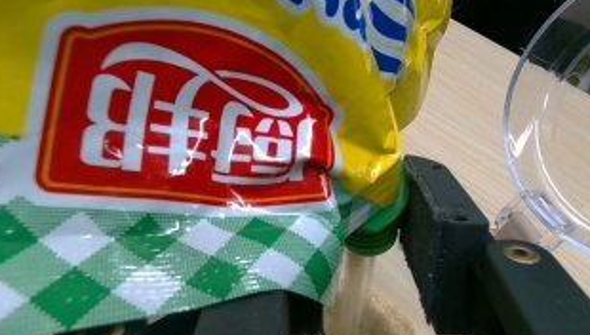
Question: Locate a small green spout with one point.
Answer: (x=379, y=225)

